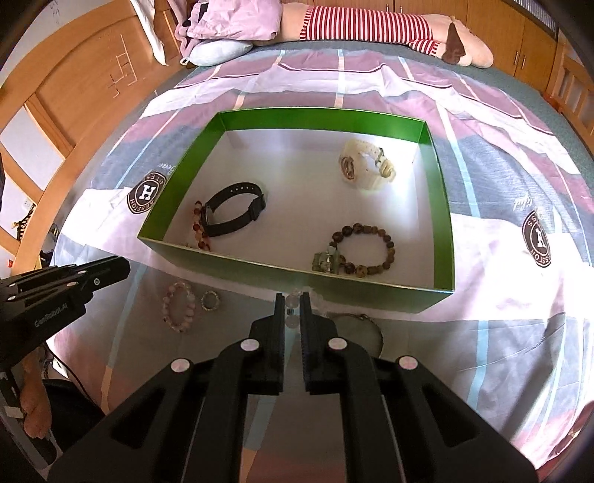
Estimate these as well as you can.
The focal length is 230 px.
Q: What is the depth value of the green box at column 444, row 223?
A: approx. 157 mm
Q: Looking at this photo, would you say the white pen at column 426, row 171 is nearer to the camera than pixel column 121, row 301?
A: white pen not visible
